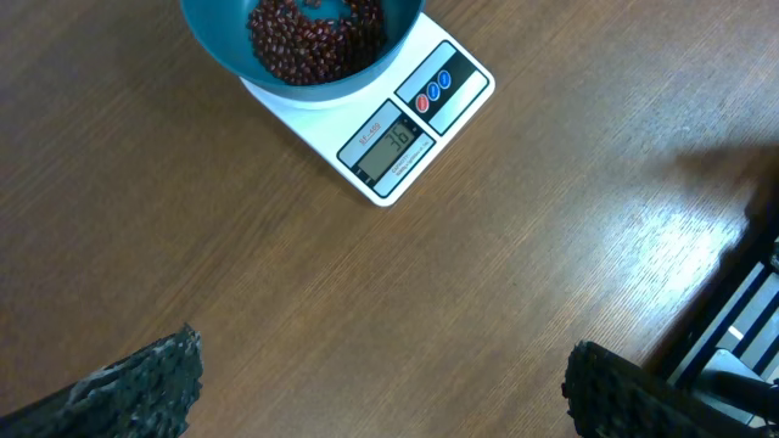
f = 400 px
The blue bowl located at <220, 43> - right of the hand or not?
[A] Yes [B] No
[B]
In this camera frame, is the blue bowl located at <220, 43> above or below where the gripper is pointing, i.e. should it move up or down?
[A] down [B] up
[B]
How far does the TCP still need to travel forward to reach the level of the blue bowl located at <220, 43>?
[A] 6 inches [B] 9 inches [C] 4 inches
[B]
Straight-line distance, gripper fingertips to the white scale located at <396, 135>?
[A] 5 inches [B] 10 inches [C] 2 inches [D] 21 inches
[B]
